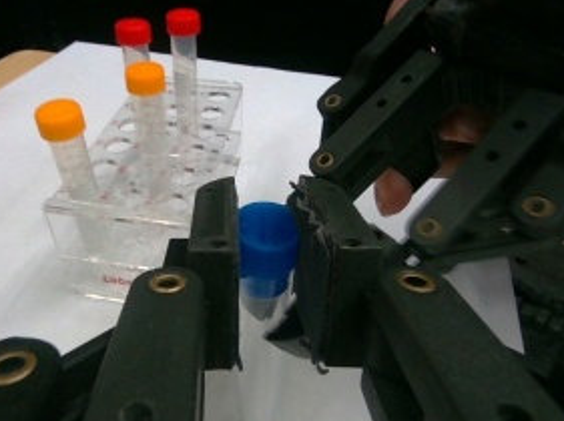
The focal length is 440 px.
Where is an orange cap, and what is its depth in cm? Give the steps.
Pixel: (61, 121)
Opposite edges: (37, 125), (83, 113)
Size in the image = √((83 - 37)² + (125 - 113)²) = 48 px
True size ≈ 2.1 cm
Distance from the camera = focal length × true size / size in the image = 440 × 2.1 / 48 = 19.2 cm
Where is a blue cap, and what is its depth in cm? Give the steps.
Pixel: (267, 223)
Opposite edges: (268, 203), (268, 297)
Size in the image = 297 - 203 = 94 px
True size ≈ 2.2 cm
Distance from the camera = focal length × true size / size in the image = 440 × 2.2 / 94 = 10.3 cm
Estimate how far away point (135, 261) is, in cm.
24.2
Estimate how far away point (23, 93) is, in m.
0.47
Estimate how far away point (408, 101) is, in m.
0.13
